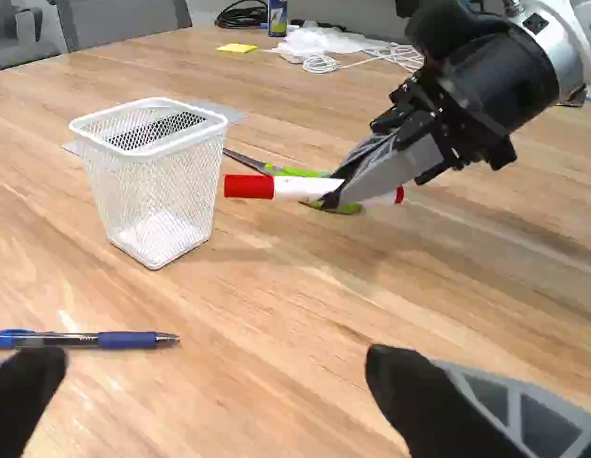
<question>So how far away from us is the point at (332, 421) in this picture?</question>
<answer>Its depth is about 265 mm.</answer>
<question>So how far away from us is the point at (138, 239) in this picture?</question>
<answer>Its depth is about 345 mm.</answer>
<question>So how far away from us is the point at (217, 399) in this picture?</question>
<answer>Its depth is about 268 mm.</answer>
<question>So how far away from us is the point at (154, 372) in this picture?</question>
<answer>Its depth is about 278 mm.</answer>
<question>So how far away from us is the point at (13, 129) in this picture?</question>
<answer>Its depth is about 597 mm.</answer>
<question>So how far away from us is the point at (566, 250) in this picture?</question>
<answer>Its depth is about 436 mm.</answer>
